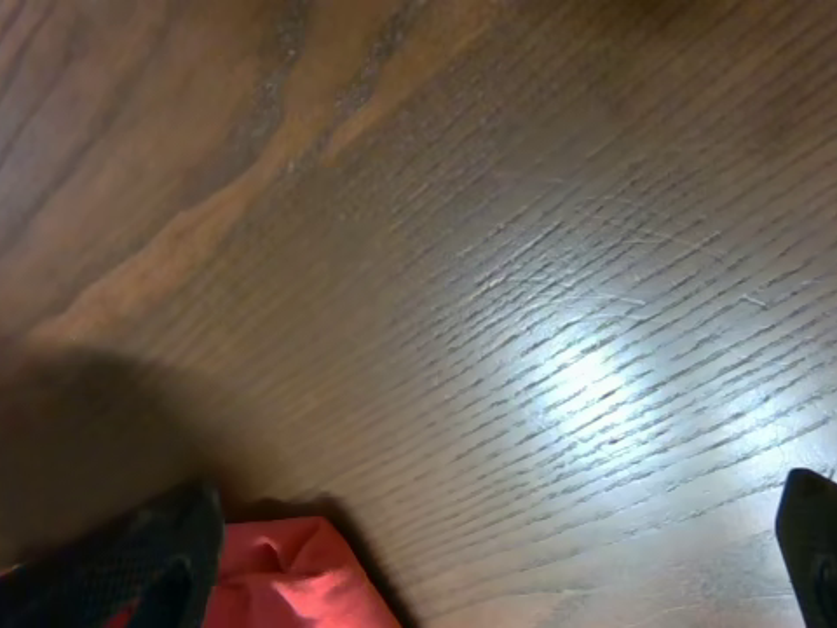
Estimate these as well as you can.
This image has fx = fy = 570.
Tell me the sideways offset of the red cloth at 293,581 relative to the end effector. Reply in plain English.
In the left-right direction, the red cloth at 293,581 is displaced from the claw by 7.9cm to the left.
Measure how far the red cloth at 293,581 sits above or below the gripper's centerline in the wrist view. Reply in plain English.
The gripper's vertical error to the red cloth at 293,581, expressed in its own frame, is 11.5cm down.
What's the approach distance from the fingertips to the red cloth at 293,581? Reply in plain English.
Along the gripper's pointing direction, the red cloth at 293,581 lies ahead of the fingertips by 8.3cm.
